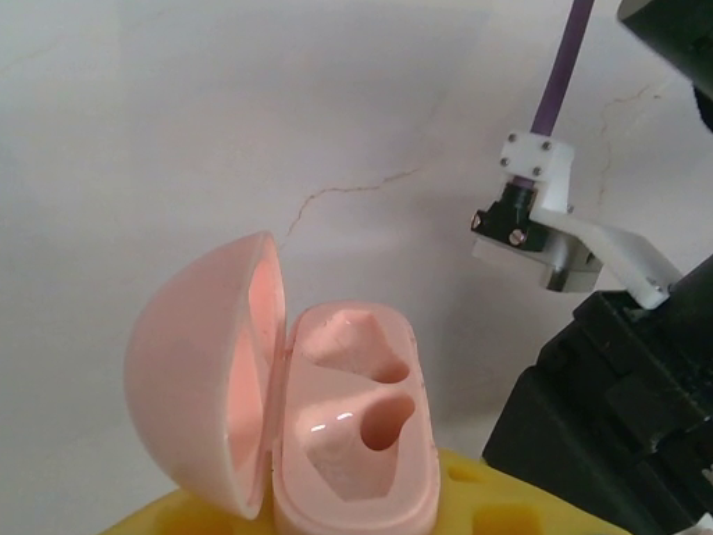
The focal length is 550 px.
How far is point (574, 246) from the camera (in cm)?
19.2
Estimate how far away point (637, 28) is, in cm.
12.6
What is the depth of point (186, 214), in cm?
25.1
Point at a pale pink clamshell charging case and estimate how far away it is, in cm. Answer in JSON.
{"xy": [227, 398], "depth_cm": 5.8}
